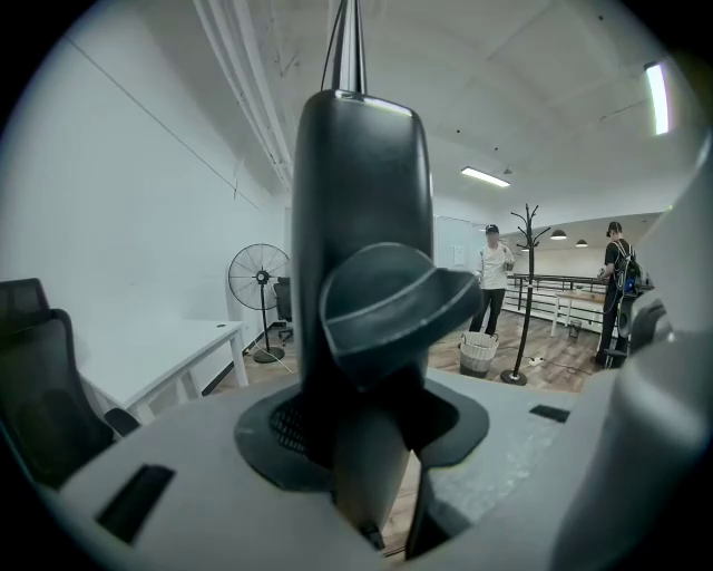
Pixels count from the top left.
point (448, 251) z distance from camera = 379 cm
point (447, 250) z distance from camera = 379 cm
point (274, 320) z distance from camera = 321 cm
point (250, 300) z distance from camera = 193 cm
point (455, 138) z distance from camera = 239 cm
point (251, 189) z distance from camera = 213 cm
